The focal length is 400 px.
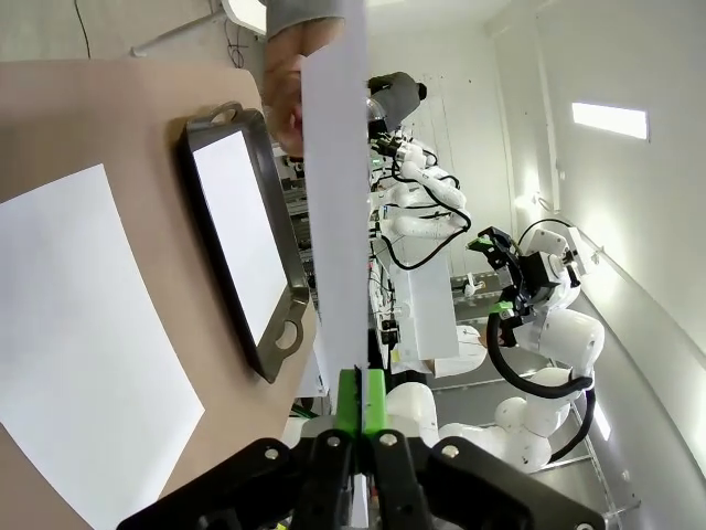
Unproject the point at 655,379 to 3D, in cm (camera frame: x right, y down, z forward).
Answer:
(220.1, 79.8, 221.1)

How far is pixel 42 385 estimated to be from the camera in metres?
0.218

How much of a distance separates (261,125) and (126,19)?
1.547m

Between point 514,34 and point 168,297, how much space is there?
4619mm

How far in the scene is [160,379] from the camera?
1.191 feet

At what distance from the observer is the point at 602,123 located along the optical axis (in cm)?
249.4

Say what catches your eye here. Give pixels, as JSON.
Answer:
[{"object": "sheet", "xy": [337, 167]}]

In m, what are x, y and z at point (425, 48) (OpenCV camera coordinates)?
(0.917, -2.755, 4.406)

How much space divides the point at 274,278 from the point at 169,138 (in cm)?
33.1

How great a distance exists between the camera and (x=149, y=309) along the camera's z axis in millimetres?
366

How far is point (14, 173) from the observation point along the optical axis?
0.692ft

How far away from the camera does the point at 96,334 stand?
28.7 centimetres

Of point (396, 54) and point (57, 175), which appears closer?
point (57, 175)

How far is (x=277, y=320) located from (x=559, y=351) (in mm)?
510

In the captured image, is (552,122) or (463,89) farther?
(463,89)

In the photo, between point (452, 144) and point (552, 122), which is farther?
point (452, 144)

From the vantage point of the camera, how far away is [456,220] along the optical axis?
87.81 inches

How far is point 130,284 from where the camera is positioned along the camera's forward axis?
13.44 inches
